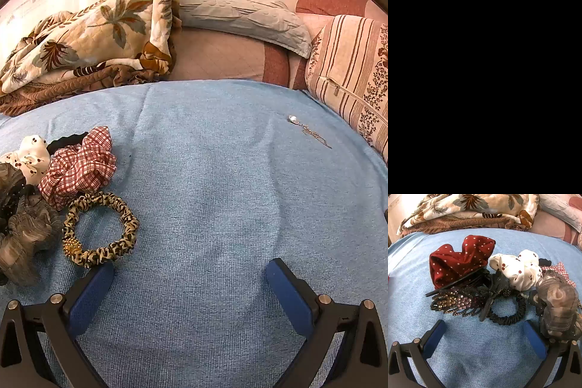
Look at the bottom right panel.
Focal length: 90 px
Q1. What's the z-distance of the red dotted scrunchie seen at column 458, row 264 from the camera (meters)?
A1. 0.076 meters

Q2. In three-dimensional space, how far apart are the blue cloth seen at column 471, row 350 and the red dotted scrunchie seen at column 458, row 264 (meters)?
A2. 0.090 meters

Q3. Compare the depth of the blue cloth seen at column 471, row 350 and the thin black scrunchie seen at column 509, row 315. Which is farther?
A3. the thin black scrunchie

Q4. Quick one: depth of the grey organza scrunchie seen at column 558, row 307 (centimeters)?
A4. 5.3 centimeters

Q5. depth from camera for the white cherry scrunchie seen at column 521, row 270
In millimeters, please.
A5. 96 millimeters

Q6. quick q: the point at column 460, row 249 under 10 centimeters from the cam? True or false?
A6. false

